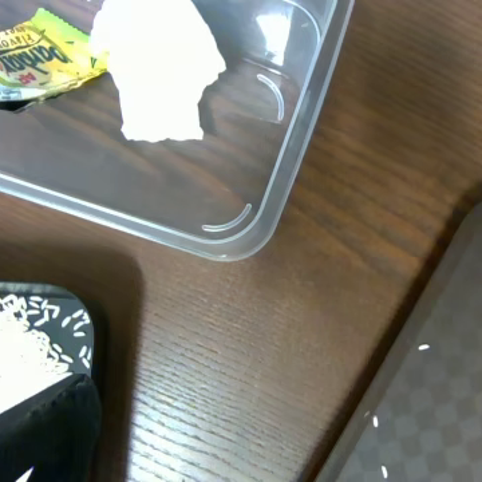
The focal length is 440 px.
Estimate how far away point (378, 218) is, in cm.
26.5
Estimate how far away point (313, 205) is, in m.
0.262
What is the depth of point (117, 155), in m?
0.253
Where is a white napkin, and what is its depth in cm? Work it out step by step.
Position in the image: (151, 32)
Edges: (109, 70), (224, 70)
Span in pixels = 224 - 109 = 115 px
Actual span: about 6.3 cm
Depth = focal length * actual span / span in pixels = 440 * 6.3 / 115 = 24.1 cm
